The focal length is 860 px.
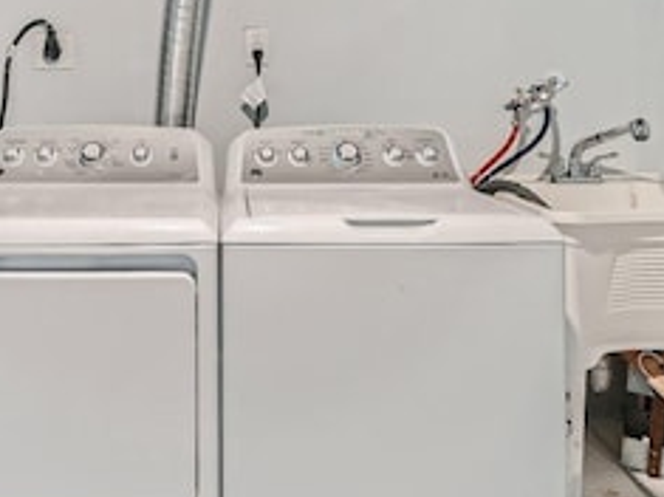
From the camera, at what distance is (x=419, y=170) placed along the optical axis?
2375 mm

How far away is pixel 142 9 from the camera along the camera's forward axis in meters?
2.60

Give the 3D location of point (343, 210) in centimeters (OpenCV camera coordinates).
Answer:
(2, -9, 187)

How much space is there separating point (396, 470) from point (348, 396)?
172 mm

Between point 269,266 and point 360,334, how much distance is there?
0.73 feet

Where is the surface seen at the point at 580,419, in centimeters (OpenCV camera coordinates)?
(56, 38, 215)

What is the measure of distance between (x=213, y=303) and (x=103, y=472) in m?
0.39

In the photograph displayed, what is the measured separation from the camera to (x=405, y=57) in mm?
2747

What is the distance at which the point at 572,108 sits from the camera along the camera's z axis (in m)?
2.85

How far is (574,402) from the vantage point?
212cm

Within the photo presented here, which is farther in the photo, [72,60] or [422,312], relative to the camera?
[72,60]

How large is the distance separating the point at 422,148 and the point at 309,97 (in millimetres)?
502

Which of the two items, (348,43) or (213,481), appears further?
(348,43)

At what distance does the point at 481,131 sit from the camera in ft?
9.22

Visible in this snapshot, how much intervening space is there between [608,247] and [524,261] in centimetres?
47

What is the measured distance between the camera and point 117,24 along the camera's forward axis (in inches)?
102

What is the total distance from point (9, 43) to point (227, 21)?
69cm

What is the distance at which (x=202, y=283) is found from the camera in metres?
1.71

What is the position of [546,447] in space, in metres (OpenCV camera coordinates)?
(0.41, 0.38, 1.83)

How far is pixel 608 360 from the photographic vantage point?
294 centimetres

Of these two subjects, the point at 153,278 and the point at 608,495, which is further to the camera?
the point at 608,495
